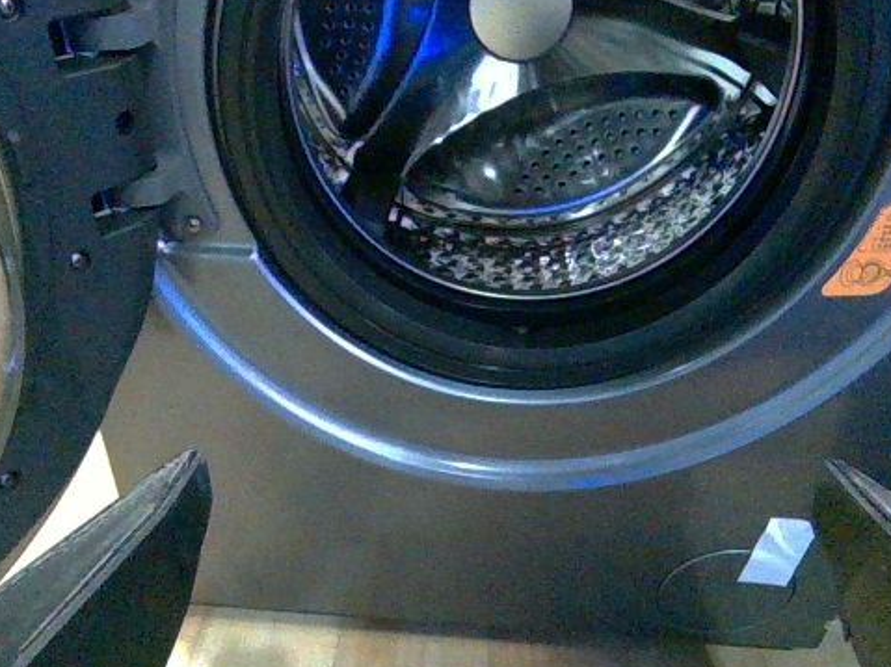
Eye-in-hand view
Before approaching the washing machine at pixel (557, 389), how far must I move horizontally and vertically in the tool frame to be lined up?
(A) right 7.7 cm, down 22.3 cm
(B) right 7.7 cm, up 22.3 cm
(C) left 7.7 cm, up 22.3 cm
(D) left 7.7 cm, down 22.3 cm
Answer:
(A)
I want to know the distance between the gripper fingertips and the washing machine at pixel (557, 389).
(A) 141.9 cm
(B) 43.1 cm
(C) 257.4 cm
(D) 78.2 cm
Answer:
(B)
